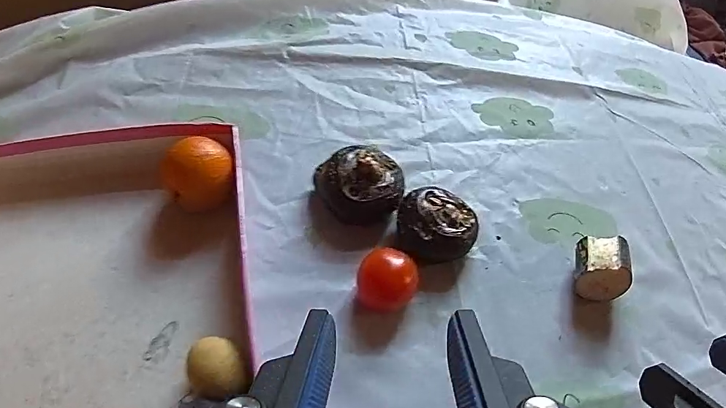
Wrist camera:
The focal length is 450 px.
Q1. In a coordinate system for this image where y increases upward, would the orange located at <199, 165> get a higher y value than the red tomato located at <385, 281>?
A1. Yes

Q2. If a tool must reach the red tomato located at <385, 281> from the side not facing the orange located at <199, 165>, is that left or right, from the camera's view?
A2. Right

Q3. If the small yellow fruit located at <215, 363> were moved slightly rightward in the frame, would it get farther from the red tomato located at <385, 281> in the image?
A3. No

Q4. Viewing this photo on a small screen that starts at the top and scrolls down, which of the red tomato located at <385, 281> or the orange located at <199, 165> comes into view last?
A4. The red tomato

